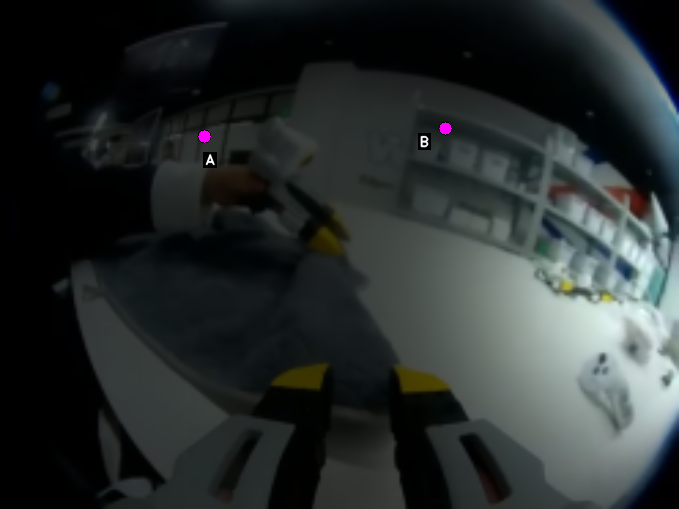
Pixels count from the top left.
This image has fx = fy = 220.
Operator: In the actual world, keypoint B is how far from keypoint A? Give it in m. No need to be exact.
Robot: Keypoint B and keypoint A sit about 4.7 m from each other.
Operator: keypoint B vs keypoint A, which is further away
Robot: Of keypoint B and keypoint A, the one farther from the camera is keypoint A.
